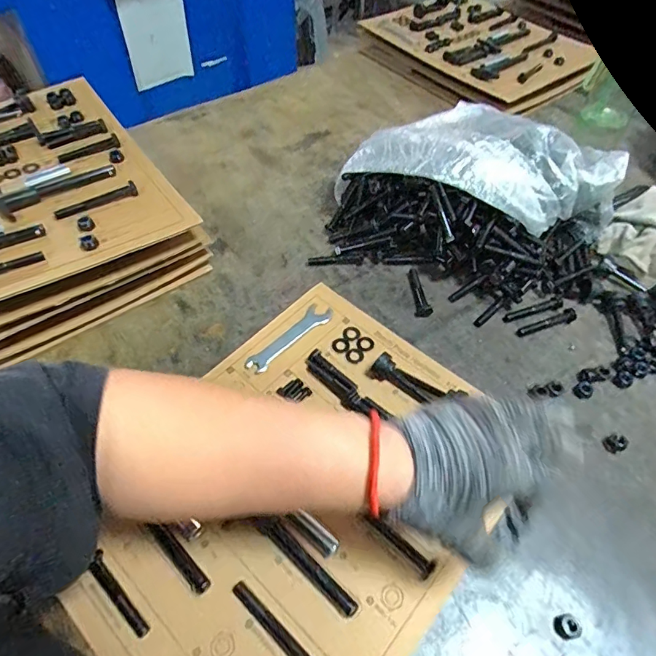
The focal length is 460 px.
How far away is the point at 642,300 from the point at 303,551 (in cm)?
47.3

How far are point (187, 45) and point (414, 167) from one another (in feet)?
4.67

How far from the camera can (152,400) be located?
0.936ft

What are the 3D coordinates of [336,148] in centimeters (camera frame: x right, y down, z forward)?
(1.5, -29.7, 75.4)

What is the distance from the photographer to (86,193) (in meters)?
0.52

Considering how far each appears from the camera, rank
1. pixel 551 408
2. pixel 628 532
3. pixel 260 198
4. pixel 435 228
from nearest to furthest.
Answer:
pixel 551 408 → pixel 628 532 → pixel 435 228 → pixel 260 198

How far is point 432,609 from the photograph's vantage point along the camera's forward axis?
0.35 meters

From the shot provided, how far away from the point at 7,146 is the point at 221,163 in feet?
0.91

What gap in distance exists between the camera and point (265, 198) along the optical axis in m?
0.66

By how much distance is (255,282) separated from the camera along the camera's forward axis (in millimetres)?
565

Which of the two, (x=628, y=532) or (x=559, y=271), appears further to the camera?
(x=559, y=271)

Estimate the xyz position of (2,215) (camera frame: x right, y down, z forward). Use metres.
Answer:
(-0.360, -0.124, 0.505)

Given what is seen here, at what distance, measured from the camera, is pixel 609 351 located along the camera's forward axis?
0.51 meters

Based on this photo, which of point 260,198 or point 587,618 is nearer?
point 587,618

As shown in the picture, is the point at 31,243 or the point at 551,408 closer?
the point at 551,408

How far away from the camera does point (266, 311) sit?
0.54 metres

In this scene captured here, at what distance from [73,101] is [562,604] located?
0.82m

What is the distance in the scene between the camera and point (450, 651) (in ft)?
1.11

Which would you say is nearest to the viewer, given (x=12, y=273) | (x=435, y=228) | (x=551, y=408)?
(x=551, y=408)

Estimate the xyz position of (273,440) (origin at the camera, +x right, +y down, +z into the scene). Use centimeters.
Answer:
(-3.3, 6.8, 27.6)

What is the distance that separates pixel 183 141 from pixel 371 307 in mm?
449

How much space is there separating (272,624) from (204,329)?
11.89 inches

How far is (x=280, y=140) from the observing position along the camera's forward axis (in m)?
0.75
